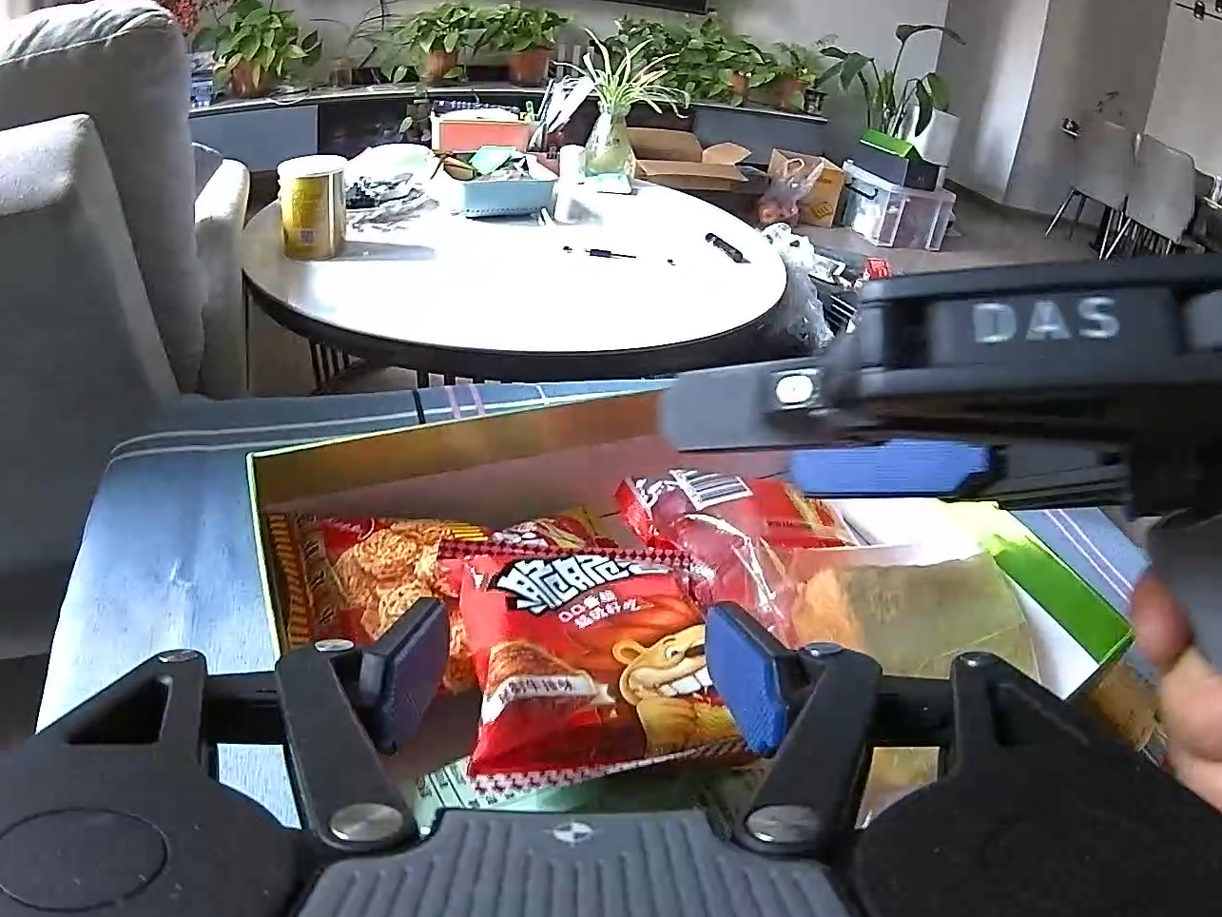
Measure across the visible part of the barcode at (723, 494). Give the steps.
Actual span ≈ 2.6 cm
Endpoints: (682, 489), (749, 497)
Span in the image = √((749 - 682)² + (497 - 489)²) = 67 px
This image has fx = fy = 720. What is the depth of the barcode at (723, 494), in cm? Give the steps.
Distance from the camera = focal length × actual span / span in the image = 720 × 2.6 / 67 = 27.9 cm
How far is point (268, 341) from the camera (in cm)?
77.8
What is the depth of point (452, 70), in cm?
200.9
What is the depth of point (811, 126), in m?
2.51
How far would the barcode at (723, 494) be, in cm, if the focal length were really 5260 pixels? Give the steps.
Distance from the camera = focal length × actual span / span in the image = 5260 × 2.6 / 67 = 204.1 cm
